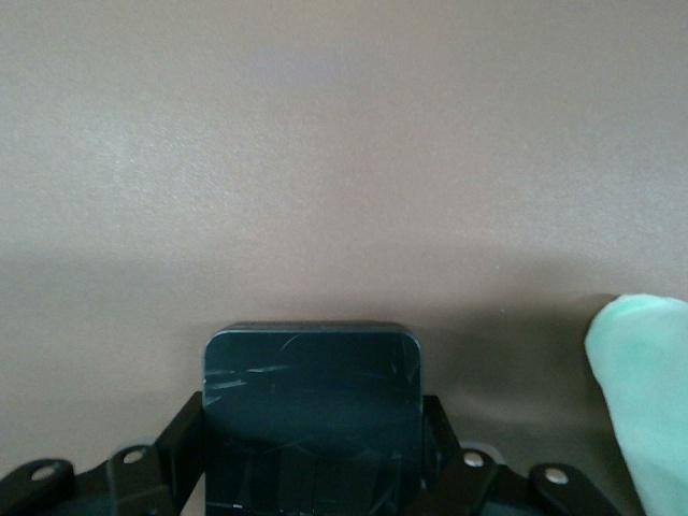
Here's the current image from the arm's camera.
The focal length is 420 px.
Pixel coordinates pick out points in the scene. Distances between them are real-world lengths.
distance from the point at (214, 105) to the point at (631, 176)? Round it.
16 cm.

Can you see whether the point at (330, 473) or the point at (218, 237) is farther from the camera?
The point at (218, 237).

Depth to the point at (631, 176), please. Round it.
16 cm.

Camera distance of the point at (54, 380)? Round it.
15 cm.

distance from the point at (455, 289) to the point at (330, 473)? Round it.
8 cm.

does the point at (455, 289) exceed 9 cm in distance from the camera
Yep.

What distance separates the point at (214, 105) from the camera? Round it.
15 cm.

